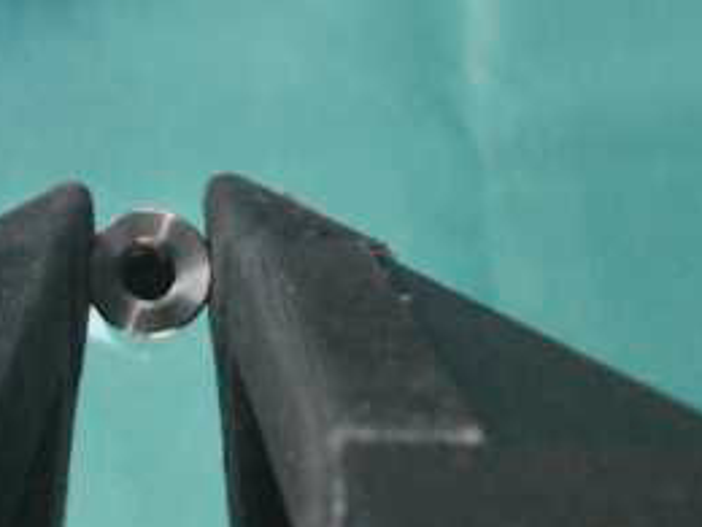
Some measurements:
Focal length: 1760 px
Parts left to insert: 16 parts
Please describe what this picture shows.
Two dark gripper fingers hold a small, round, silvery metal piece with a hole in its centre, against a plain teal background.

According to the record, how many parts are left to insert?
There are 16 parts left to insert.

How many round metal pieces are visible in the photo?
There is one round metal piece visible.

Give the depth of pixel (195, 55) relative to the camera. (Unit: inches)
10.1 inches

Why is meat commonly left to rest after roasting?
Resting allows the juices to redistribute, so that less liquid is lost when the meat is carved.

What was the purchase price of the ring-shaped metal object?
I cannot tell its purchase price from the photo.

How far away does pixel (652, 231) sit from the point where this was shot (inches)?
10.5 inches

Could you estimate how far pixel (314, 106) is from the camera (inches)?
10.2 inches

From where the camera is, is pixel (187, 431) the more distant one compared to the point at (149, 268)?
yes

